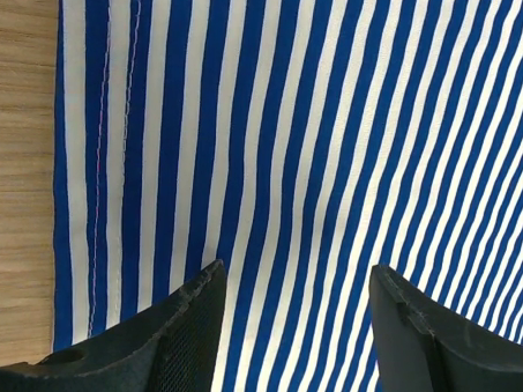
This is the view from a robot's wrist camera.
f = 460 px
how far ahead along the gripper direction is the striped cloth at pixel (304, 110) 33 millimeters
